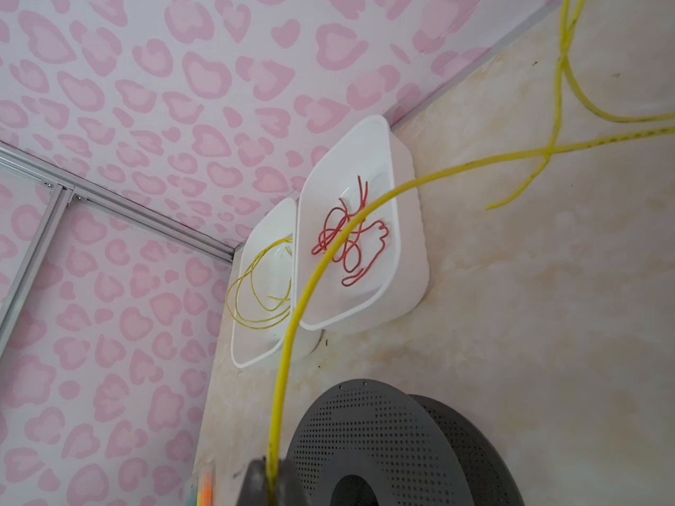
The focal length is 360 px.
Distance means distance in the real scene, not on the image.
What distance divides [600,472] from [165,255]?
809 millimetres

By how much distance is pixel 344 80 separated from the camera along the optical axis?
51.4 centimetres

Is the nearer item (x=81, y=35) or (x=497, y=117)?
(x=497, y=117)

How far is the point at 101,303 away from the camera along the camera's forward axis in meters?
0.671

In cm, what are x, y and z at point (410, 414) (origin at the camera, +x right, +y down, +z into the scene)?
(5.1, 11.3, 27.3)

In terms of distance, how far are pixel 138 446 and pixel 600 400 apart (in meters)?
0.742

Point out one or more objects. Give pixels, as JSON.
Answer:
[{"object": "thin yellow cable", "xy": [315, 280]}]

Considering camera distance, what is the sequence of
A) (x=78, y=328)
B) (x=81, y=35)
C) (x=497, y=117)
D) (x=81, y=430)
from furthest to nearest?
1. (x=78, y=328)
2. (x=81, y=430)
3. (x=81, y=35)
4. (x=497, y=117)

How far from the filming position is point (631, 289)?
27.6 cm

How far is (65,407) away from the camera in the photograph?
22.62 inches

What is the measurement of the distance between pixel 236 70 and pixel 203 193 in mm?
290

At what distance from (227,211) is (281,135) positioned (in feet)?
0.829

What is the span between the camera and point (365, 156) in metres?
0.513

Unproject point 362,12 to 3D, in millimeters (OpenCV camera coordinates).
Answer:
(23, -260, 445)

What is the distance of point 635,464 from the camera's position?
0.239 m

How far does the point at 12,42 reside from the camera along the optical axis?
0.457 meters

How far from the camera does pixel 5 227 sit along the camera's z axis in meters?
0.588

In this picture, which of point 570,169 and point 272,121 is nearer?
point 570,169
